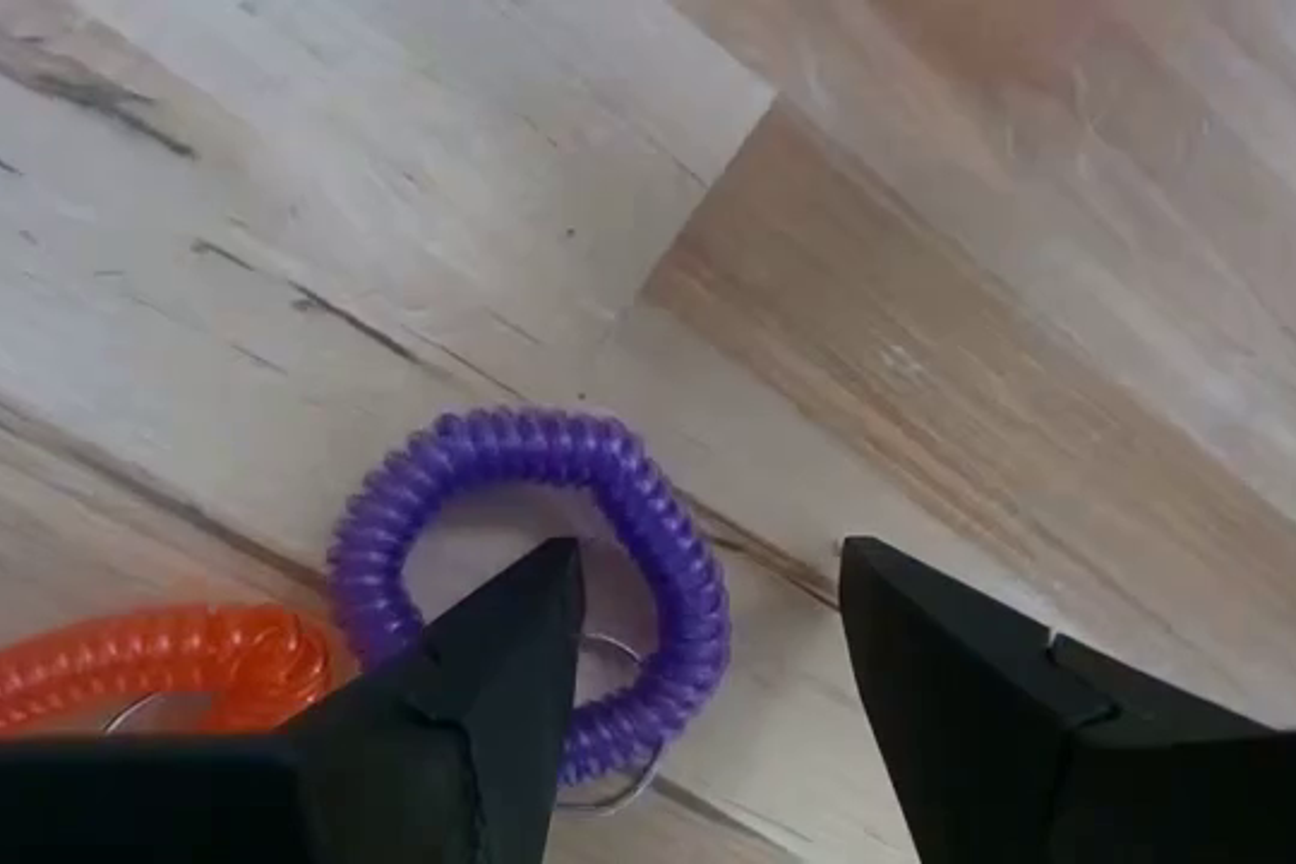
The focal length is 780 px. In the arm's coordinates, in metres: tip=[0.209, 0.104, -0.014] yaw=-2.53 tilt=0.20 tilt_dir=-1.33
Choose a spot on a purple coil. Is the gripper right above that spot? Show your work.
Purple coil: pixel (572, 452)
Going straight down, the gripper lands at: (725, 562)
Offset right in the image ≈ -0.021 m
Offset up in the image ≈ 0.017 m
Image right, in the arm's axes = (cos(yaw), sin(yaw)) = (cos(-2.53), sin(-2.53)) = (-0.819, -0.574)
Image up, in the arm's axes = (-sin(yaw), cos(yaw)) = (0.574, -0.819)
Move = offset right * image right + offset up * image up = -0.021 * (-0.819, -0.574) + 0.017 * (0.574, -0.819) = (0.027, -0.002) m
New position = tip + move = (0.209, 0.104) + (0.027, -0.002) = (0.236, 0.102) m
Length of the move = sqrt(0.027^2 + (-0.002)^2) = 0.027 m
Lined up (within 0.02 m)? 0.027 >= 0.02, so no
